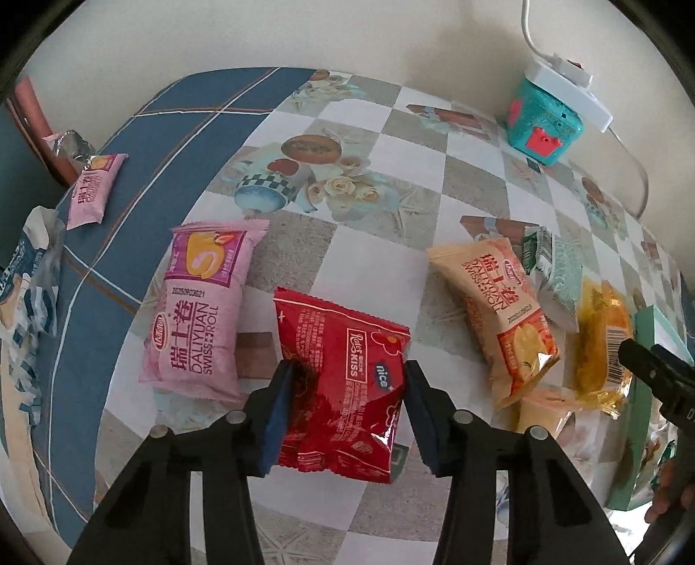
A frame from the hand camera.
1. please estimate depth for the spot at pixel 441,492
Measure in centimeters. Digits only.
12.1
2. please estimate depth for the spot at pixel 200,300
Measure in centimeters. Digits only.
11.8
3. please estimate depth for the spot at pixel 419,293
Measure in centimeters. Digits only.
16.3
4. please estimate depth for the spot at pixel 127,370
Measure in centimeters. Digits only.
13.1
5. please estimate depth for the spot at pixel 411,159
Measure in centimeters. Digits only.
20.8
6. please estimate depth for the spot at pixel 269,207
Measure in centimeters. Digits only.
17.9
